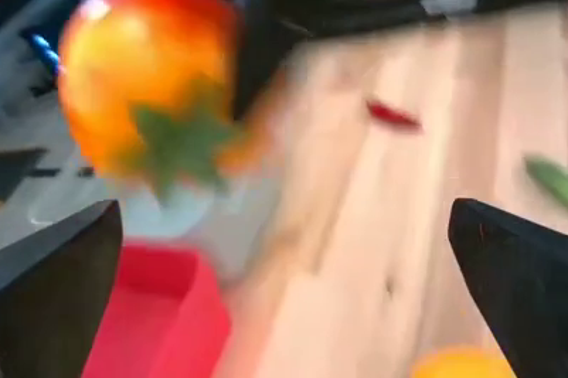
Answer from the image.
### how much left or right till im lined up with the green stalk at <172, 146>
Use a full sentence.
The lateral move that lines the hand up with the green stalk at <172, 146> is 3.2 centimetres to the left.

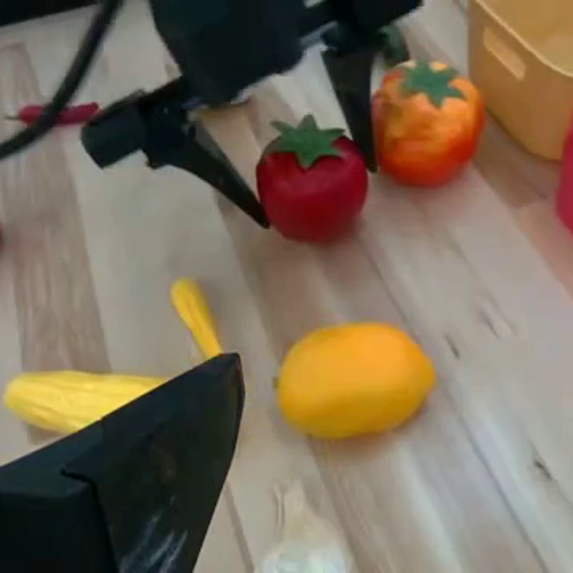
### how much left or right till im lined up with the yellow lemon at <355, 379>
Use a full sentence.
The lateral move that lines the hand up with the yellow lemon at <355, 379> is 1.5 centimetres to the left.

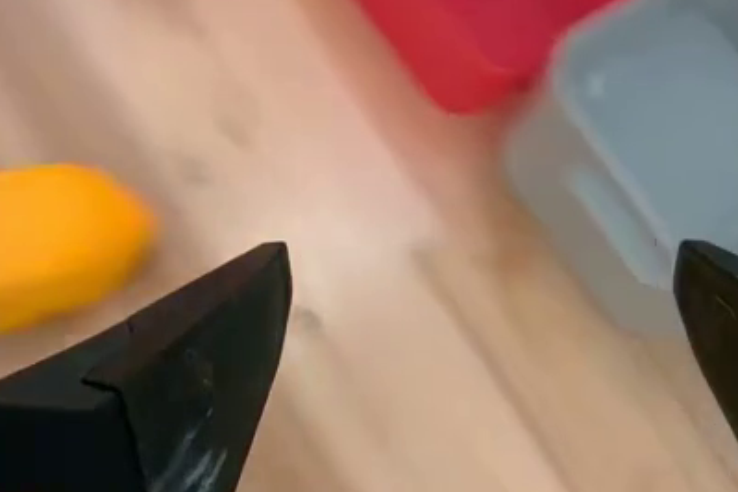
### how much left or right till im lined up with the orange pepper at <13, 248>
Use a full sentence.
The lateral move that lines the hand up with the orange pepper at <13, 248> is 13.7 centimetres to the left.

